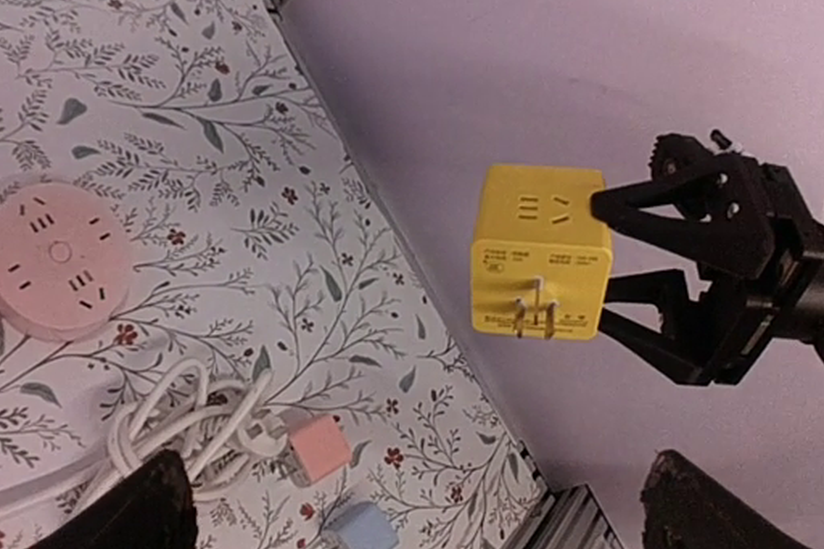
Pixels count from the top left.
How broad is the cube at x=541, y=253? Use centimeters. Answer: About 5.9 centimeters across.
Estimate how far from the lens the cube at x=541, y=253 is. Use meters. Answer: I'd say 0.223 meters.
